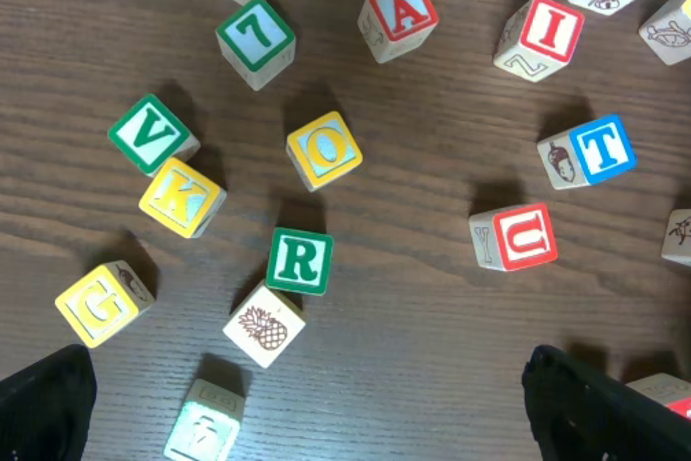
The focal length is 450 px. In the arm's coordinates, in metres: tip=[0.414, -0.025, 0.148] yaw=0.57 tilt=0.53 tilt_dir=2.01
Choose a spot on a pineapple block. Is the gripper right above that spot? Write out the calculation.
Pineapple block: at (267, 322)
Going straight down, the gripper lands at: (283, 299)
Gap right in the picture: about -0.008 m
Gap up in the picture: about -0.010 m
Picture right, in the arm's axes = (cos(yaw), sin(yaw)) = (cos(0.57), sin(0.57)) = (0.842, 0.540)
Picture up, in the arm's axes = (-sin(yaw), cos(yaw)) = (-0.540, 0.842)
Move = gap right * picture right + gap up * picture up = -0.008 * (0.842, 0.540) + (-0.010) * (-0.540, 0.842) = (-0.001, -0.013) m
Target = tip + move = (0.414, -0.025) + (-0.001, -0.013) = (0.413, -0.038) m
Length of the move = sqrt((-0.001)^2 + (-0.013)^2) = 0.013 m
Lined up (within 0.02 m)? 0.013 < 0.02, so yes
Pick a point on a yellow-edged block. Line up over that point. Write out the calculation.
Yellow-edged block: at (182, 200)
Going straight down, the gripper lands at: (283, 299)
Gap right in the picture: about -0.050 m
Gap up in the picture: about 0.048 m
Picture right, in the arm's axes = (cos(yaw), sin(yaw)) = (cos(0.57), sin(0.57)) = (0.842, 0.540)
Picture up, in the arm's axes = (-sin(yaw), cos(yaw)) = (-0.540, 0.842)
Move = gap right * picture right + gap up * picture up = -0.050 * (0.842, 0.540) + 0.048 * (-0.540, 0.842) = (-0.068, 0.013) m
Target = tip + move = (0.414, -0.025) + (-0.068, 0.013) = (0.346, -0.012) m
Length of the move = sqrt((-0.068)^2 + 0.013^2) = 0.069 m
Already lined up (within 0.02 m)? 0.069 >= 0.02, so no
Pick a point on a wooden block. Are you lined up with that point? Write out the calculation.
Wooden block: at (102, 303)
Going straight down, the gripper lands at: (283, 299)
Gap right in the picture: about -0.087 m
Gap up in the picture: about -0.002 m
Picture right, in the arm's axes = (cos(yaw), sin(yaw)) = (cos(0.57), sin(0.57)) = (0.842, 0.540)
Picture up, in the arm's axes = (-sin(yaw), cos(yaw)) = (-0.540, 0.842)
Move = gap right * picture right + gap up * picture up = -0.087 * (0.842, 0.540) + (-0.002) * (-0.540, 0.842) = (-0.072, -0.049) m
Target = tip + move = (0.414, -0.025) + (-0.072, -0.049) = (0.342, -0.074) m
Length of the move = sqrt((-0.072)^2 + (-0.049)^2) = 0.087 m
Lined up (within 0.02 m)? 0.087 >= 0.02, so no
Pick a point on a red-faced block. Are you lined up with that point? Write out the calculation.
Red-faced block: at (511, 231)
Going straight down, the gripper lands at: (283, 299)
Gap right in the picture: about 0.116 m
Gap up in the picture: about 0.035 m
Picture right, in the arm's axes = (cos(yaw), sin(yaw)) = (cos(0.57), sin(0.57)) = (0.842, 0.540)
Picture up, in the arm's axes = (-sin(yaw), cos(yaw)) = (-0.540, 0.842)
Move = gap right * picture right + gap up * picture up = 0.116 * (0.842, 0.540) + 0.035 * (-0.540, 0.842) = (0.079, 0.092) m
Target = tip + move = (0.414, -0.025) + (0.079, 0.092) = (0.493, 0.067) m
Length of the move = sqrt(0.079^2 + 0.092^2) = 0.121 m
Lined up (within 0.02 m)? 0.121 >= 0.02, so no
